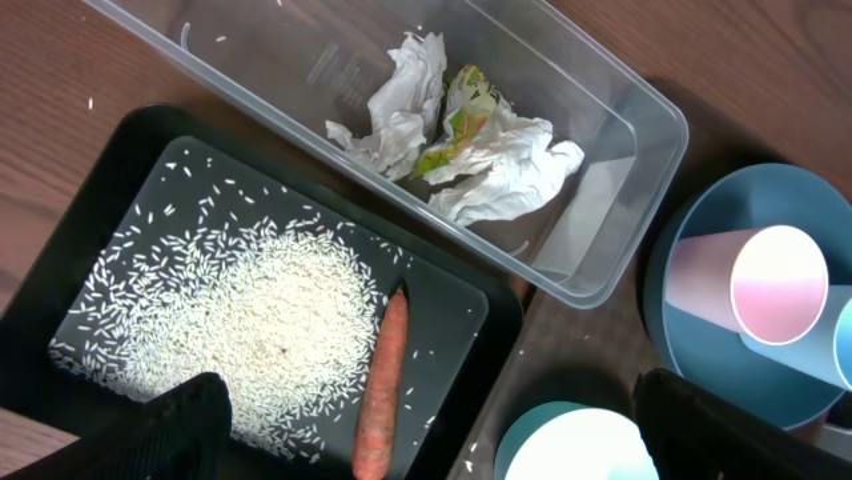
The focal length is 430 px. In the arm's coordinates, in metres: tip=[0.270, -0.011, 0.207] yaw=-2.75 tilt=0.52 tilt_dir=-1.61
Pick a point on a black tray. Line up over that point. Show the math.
Black tray: at (80, 200)
Going straight down, the gripper lands at: (355, 291)
Error right in the image ≈ -0.153 m
Error up in the image ≈ 0.054 m
Image right, in the arm's axes = (cos(yaw), sin(yaw)) = (cos(-2.75), sin(-2.75)) = (-0.924, -0.382)
Image up, in the arm's axes = (-sin(yaw), cos(yaw)) = (0.382, -0.924)
Move = error right × image right + error up × image up = -0.153 × (-0.924, -0.382) + 0.054 × (0.382, -0.924) = (0.162, 0.009) m
New position = tip + move = (0.270, -0.011) + (0.162, 0.009) = (0.432, -0.002) m
Length of the move = √(0.162² + 0.009²) = 0.162 m
Lined up to begin with (within 0.02 m)? 0.162 ≥ 0.02, so no
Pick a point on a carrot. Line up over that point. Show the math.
Carrot: at (382, 387)
Going straight down, the gripper lands at: (355, 291)
Error right in the image ≈ 0.017 m
Error up in the image ≈ -0.061 m
Image right, in the arm's axes = (cos(yaw), sin(yaw)) = (cos(-2.75), sin(-2.75)) = (-0.924, -0.382)
Image up, in the arm's axes = (-sin(yaw), cos(yaw)) = (0.382, -0.924)
Move = error right × image right + error up × image up = 0.017 × (-0.924, -0.382) + (-0.061) × (0.382, -0.924) = (-0.039, 0.050) m
New position = tip + move = (0.270, -0.011) + (-0.039, 0.050) = (0.231, 0.039) m
Length of the move = √((-0.039)² + 0.050²) = 0.063 m
Lined up to begin with (within 0.02 m)? 0.063 ≥ 0.02, so no
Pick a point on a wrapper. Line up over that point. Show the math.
Wrapper: at (461, 120)
Going straight down, the gripper lands at: (355, 291)
Error right in the image ≈ 0.056 m
Error up in the image ≈ 0.108 m
Image right, in the arm's axes = (cos(yaw), sin(yaw)) = (cos(-2.75), sin(-2.75)) = (-0.924, -0.382)
Image up, in the arm's axes = (-sin(yaw), cos(yaw)) = (0.382, -0.924)
Move = error right × image right + error up × image up = 0.056 × (-0.924, -0.382) + 0.108 × (0.382, -0.924) = (-0.010, -0.121) m
New position = tip + move = (0.270, -0.011) + (-0.010, -0.121) = (0.260, -0.132) m
Length of the move = √((-0.010)² + (-0.121)²) = 0.121 m
Lined up to begin with (within 0.02 m)? 0.121 ≥ 0.02, so no
